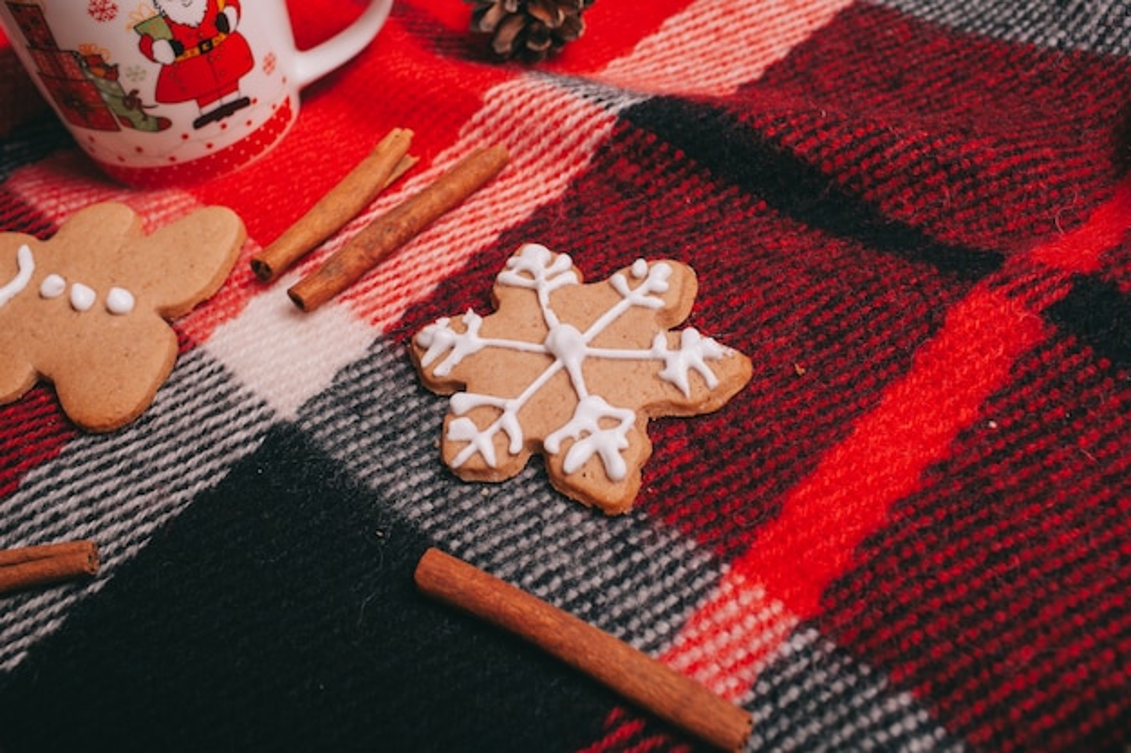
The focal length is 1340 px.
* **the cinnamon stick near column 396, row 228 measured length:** 7.5 cm
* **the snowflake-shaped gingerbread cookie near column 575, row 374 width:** 8.2 cm
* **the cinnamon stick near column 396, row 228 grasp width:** 1.0 cm
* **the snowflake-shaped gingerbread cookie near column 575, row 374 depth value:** 34.5 cm
